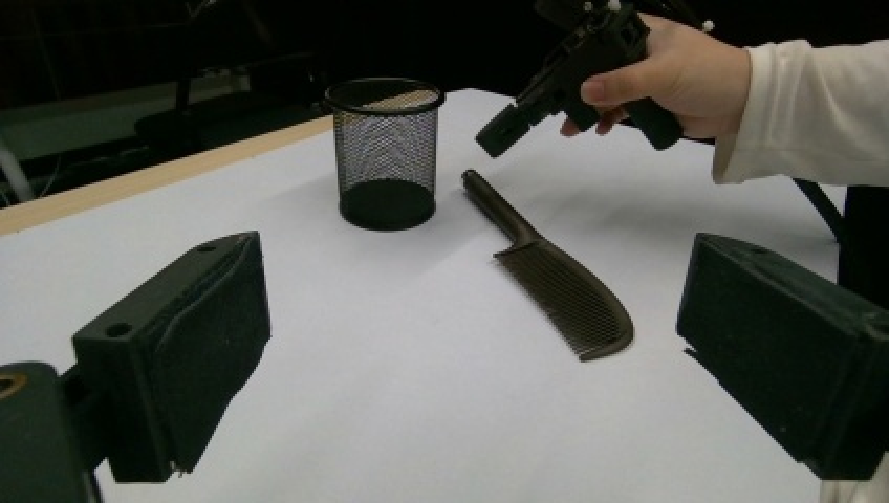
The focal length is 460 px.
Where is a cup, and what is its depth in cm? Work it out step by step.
Pixel: (378, 195)
Opposite edges: (384, 78), (384, 229)
Size in the image = 229 - 78 = 151 px
Physical size ≈ 12.6 cm
Depth = focal length * physical size / size in the image = 460 * 12.6 / 151 = 38.4 cm
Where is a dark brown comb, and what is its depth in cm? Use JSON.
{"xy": [575, 298], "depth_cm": 29.9}
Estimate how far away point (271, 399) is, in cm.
23.1
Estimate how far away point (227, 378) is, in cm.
7.7
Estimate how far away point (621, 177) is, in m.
0.477
